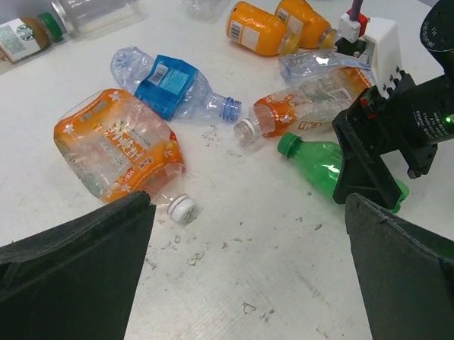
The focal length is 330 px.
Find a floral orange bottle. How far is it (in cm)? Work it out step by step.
Pixel: (256, 30)
Edges: (230, 16), (296, 49)
Size in the image = sqrt((296 - 230)^2 + (49 - 16)^2) = 74 px
Real size: about 11.7 cm
Depth = focal length * real size / size in the image = 330 * 11.7 / 74 = 52.2 cm
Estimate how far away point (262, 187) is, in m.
0.420
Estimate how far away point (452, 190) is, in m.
0.423
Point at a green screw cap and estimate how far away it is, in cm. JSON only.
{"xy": [46, 17], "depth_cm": 52.6}
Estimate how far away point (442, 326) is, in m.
0.069
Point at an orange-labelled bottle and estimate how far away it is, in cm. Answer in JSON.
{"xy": [306, 22], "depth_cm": 52.7}
